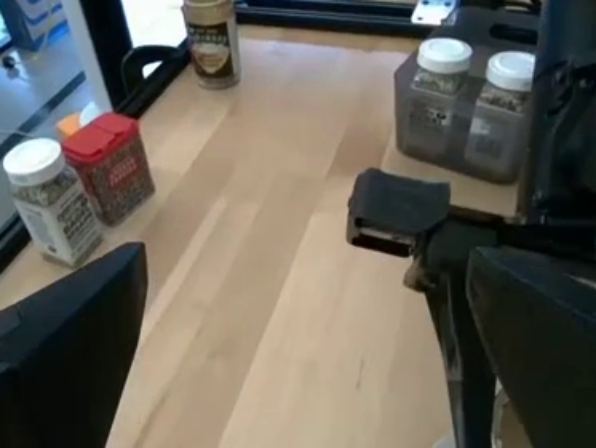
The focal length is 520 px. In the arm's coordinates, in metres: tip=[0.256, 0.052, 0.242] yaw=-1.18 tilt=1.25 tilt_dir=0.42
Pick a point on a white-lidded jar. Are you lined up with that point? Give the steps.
White-lidded jar: pixel (53, 204)
Going straight down, the gripper lands: below the picture
Error right in the picture ≈ -0.178 m
Error up in the picture ≈ 0.234 m
Picture right, in the arm's axes = (cos(yaw), sin(yaw)) = (cos(-1.18), sin(-1.18)) = (0.381, -0.925)
Picture up, in the arm's axes = (-sin(yaw), cos(yaw)) = (0.925, 0.381)
Move = error right · picture right + error up · picture up = -0.178 · (0.381, -0.925) + 0.234 · (0.925, 0.381) = (0.149, 0.254) m
Goal = tip + move = (0.256, 0.052) + (0.149, 0.254) = (0.405, 0.306) m
Length of the move = √(0.149² + 0.254²) = 0.294 m
Lined up (within 0.02 m)? 0.294 ≥ 0.02, so no
